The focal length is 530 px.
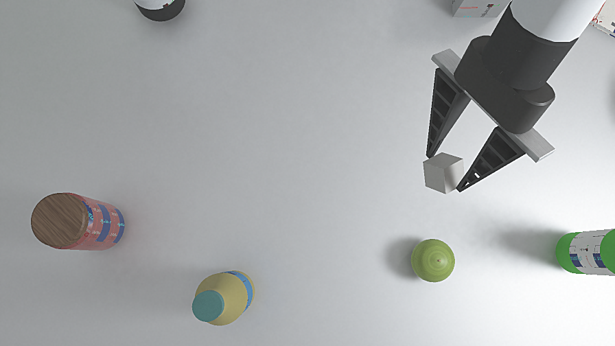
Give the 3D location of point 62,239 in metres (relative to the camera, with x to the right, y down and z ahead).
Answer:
(-0.286, 0.077, 0.622)

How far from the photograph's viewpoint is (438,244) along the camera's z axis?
28.61 inches

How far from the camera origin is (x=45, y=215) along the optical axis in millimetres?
626

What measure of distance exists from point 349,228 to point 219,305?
0.292 meters

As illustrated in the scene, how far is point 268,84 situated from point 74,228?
346 mm

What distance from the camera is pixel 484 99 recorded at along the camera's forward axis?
426mm

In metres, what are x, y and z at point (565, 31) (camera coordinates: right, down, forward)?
(0.170, -0.093, 0.350)

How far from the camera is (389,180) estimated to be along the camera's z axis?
31.02 inches

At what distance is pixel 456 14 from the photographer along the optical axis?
0.821m

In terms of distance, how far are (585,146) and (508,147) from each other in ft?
1.427

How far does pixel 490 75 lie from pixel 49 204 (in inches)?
20.00

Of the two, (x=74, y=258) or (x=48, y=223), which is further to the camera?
(x=74, y=258)

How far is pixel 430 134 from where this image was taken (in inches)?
20.14

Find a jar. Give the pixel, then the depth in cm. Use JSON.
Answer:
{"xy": [77, 222], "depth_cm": 62.5}

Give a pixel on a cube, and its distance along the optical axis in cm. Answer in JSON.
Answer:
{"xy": [443, 172], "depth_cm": 50.4}

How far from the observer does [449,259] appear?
72.1 centimetres

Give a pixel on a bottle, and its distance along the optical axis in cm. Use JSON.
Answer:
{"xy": [223, 297], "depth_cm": 55.4}

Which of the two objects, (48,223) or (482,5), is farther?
(482,5)

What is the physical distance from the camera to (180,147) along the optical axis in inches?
31.07

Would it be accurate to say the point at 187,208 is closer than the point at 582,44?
Yes
